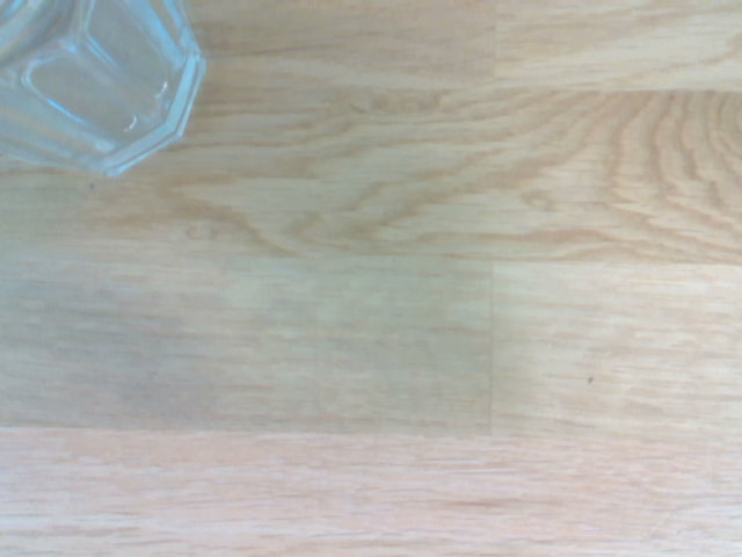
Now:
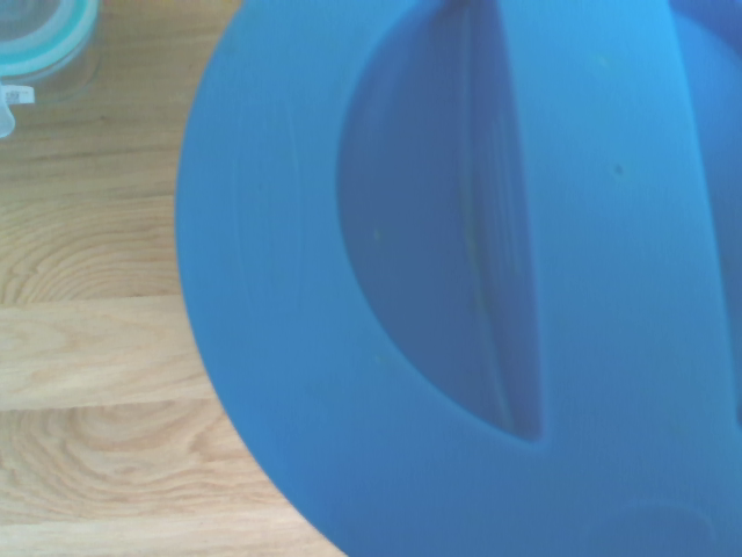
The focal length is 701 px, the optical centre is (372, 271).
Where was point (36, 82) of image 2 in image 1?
out of view
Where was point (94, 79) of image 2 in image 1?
out of view
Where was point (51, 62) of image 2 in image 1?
out of view
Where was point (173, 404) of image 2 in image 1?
out of view
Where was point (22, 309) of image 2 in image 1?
out of view
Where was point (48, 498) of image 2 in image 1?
out of view
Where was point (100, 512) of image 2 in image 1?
out of view
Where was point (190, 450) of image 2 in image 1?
out of view
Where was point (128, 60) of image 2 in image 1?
out of view
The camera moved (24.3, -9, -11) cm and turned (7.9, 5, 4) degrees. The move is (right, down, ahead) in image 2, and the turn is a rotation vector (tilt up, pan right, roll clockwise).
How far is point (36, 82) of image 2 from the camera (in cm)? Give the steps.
In image 1: out of view, so can't triangulate
Depth by eye ~ 33.3 cm
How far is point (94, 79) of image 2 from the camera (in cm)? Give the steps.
In image 1: out of view, so can't triangulate
Depth by eye ~ 36.6 cm
